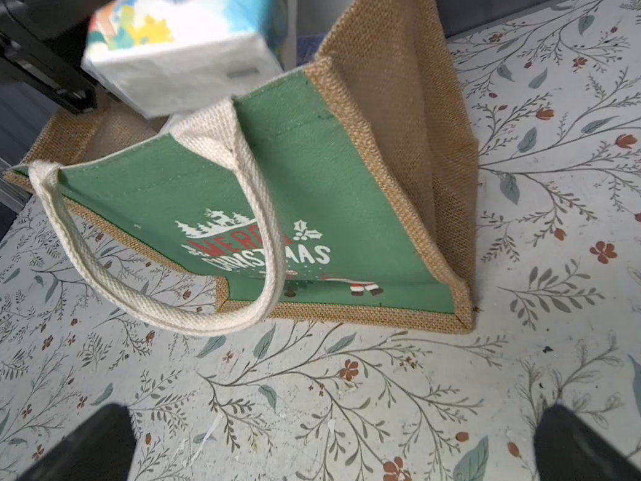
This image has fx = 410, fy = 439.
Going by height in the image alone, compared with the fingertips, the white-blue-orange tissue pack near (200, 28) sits higher.
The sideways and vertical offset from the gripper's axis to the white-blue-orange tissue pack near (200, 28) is 0.063 metres to the left and 0.067 metres up.
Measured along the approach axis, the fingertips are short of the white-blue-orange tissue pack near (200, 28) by 0.131 metres.
